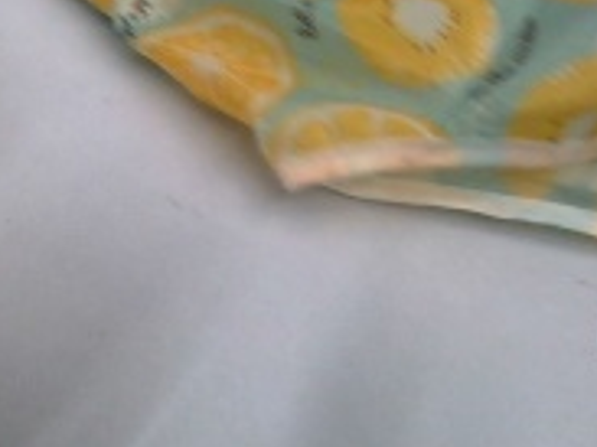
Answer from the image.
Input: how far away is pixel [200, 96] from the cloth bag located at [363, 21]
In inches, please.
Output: I'd say 2.5 inches.
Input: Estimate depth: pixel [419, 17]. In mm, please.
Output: Close to 244 millimetres.
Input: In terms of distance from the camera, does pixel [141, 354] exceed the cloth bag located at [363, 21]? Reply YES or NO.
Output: NO.
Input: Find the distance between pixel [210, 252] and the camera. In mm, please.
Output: The camera is 180 millimetres from pixel [210, 252].
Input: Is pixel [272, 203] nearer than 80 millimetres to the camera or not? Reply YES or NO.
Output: NO.
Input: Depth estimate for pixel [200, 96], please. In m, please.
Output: Depth: 0.211 metres.
